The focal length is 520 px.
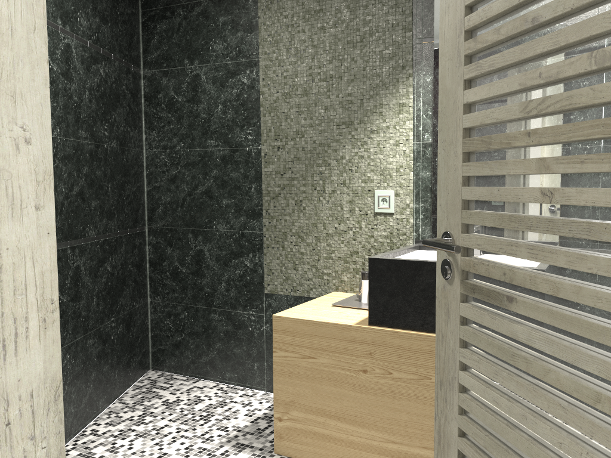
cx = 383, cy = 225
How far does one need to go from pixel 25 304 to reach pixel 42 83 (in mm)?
324

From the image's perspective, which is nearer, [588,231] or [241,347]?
[588,231]

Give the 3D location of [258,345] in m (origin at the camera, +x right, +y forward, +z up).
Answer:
(-0.84, 3.49, -0.81)

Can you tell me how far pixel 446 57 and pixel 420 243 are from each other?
1579 millimetres

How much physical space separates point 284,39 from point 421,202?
1353 mm

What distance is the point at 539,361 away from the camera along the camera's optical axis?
3.88ft

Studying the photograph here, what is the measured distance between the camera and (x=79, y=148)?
2898mm

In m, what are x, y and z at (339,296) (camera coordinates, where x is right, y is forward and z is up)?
(-0.26, 3.08, -0.42)

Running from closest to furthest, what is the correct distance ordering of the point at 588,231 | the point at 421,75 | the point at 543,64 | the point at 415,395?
the point at 588,231 → the point at 543,64 → the point at 415,395 → the point at 421,75

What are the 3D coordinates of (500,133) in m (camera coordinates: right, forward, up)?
(0.29, 1.28, 0.22)

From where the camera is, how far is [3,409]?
68cm

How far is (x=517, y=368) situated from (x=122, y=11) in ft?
11.3

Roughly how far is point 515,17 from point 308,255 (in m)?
2.28

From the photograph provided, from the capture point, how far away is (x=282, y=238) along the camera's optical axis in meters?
3.35

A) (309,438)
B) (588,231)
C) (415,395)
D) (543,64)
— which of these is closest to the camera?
(588,231)

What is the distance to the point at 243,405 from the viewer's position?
10.8ft

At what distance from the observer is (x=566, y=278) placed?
1.11 metres

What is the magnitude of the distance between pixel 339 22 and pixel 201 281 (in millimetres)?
1973

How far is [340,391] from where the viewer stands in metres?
2.51

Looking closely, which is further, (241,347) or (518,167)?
(241,347)

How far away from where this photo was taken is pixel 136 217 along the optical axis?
3652mm

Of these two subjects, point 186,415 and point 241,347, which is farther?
point 241,347

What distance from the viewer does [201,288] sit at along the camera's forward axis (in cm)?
365
